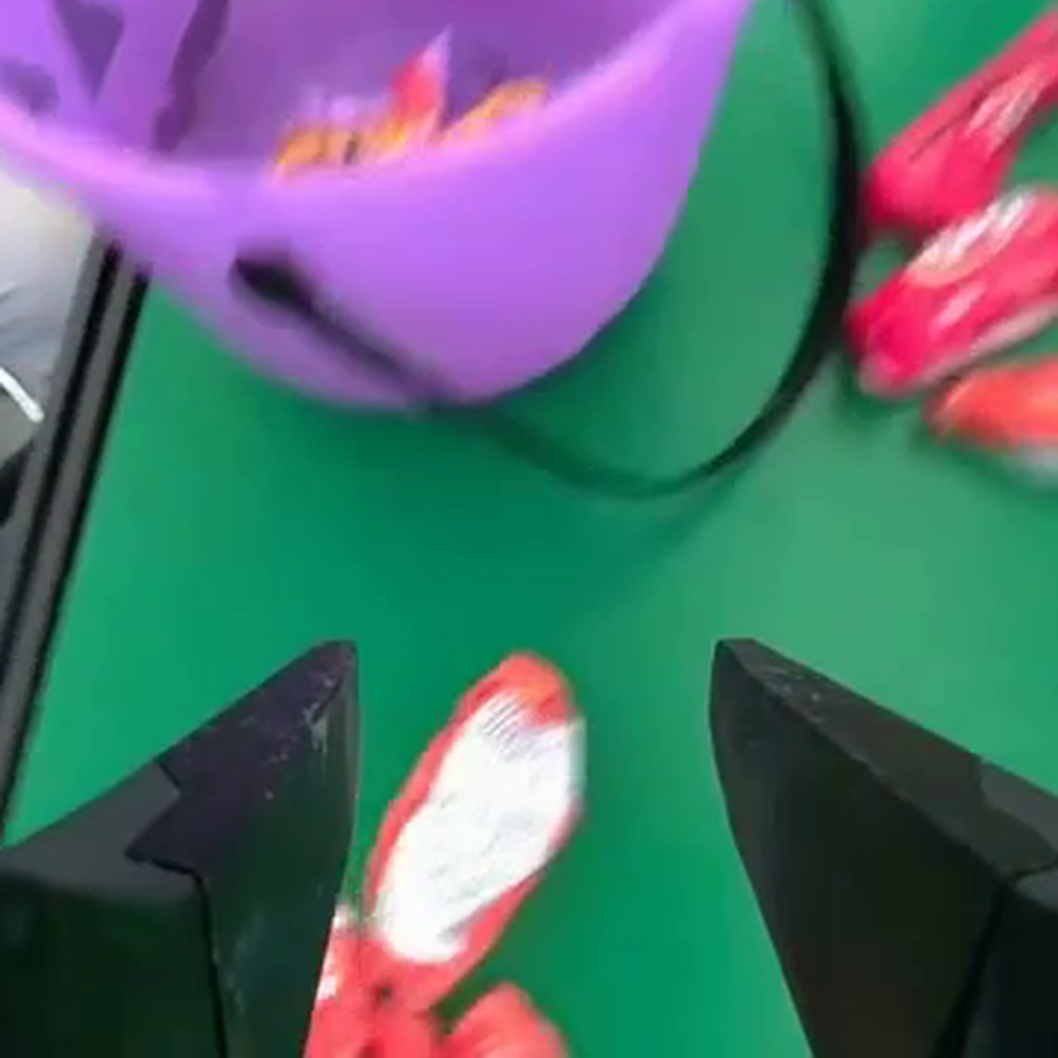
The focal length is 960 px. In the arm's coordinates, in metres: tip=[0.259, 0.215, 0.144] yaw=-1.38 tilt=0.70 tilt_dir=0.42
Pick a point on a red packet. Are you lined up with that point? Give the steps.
Red packet: at (483, 818)
Where the gripper would land, going straight down: (599, 772)
Offset right in the picture ≈ -0.027 m
Offset up in the picture ≈ -0.011 m
Picture right, in the arm's axes = (cos(yaw), sin(yaw)) = (cos(-1.38), sin(-1.38)) = (0.190, -0.982)
Picture up, in the arm's axes = (-sin(yaw), cos(yaw)) = (0.982, 0.190)
Move = offset right × picture right + offset up × picture up = -0.027 × (0.190, -0.982) + (-0.011) × (0.982, 0.190) = (-0.016, 0.024) m
Target = tip + move = (0.259, 0.215) + (-0.016, 0.024) = (0.243, 0.239) m
Distance to move = √((-0.016)² + 0.024²) = 0.029 m
Lined up (within 0.02 m)? 0.029 ≥ 0.02, so no
